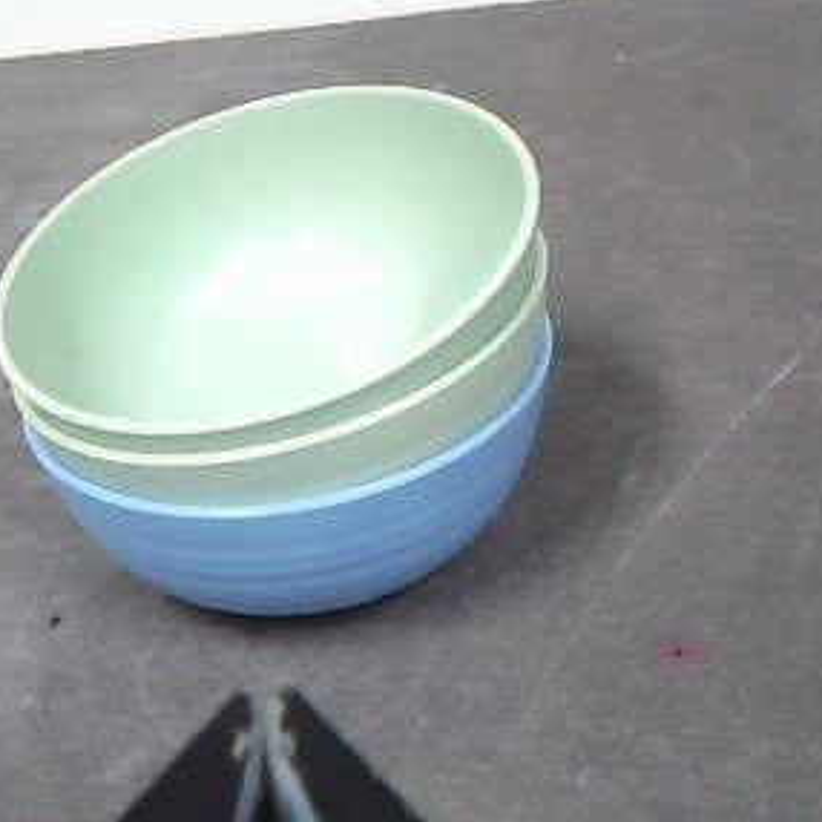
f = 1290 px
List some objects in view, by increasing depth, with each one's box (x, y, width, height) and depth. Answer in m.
light green bowl: [23, 241, 526, 265], 0.279 m
blue bowl: [23, 319, 532, 296], 0.289 m

